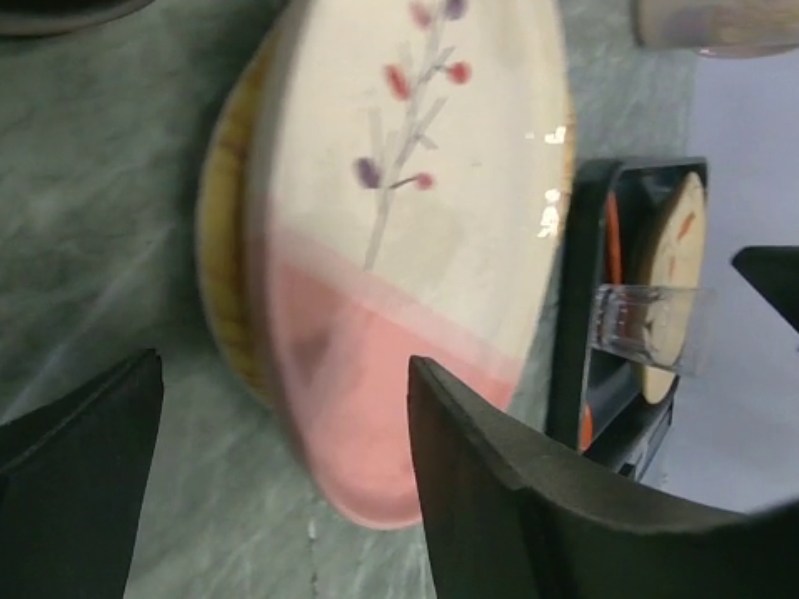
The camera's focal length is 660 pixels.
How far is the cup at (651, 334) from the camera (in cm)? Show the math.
Actual size ≈ 5.6 cm
Edge pixels: (649, 364), (655, 285)
Size in the image = √((655 - 649)² + (364 - 285)²) = 79 px
Distance = focal length × actual size / size in the image = 660 × 5.6 / 79 = 46.8 cm
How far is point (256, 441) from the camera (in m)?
0.21
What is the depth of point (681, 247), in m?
0.63
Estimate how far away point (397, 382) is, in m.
0.20
